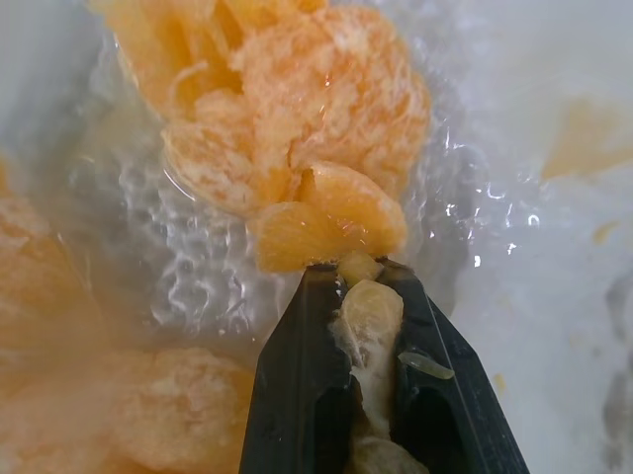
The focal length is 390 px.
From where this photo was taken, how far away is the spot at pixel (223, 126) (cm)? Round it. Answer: 8 cm
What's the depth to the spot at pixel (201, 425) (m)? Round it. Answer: 0.08 m
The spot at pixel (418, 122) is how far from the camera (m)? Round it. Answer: 0.09 m
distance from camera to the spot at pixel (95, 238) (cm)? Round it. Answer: 10 cm
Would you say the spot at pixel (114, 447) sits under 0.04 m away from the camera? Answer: No
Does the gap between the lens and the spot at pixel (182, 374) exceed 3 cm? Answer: Yes
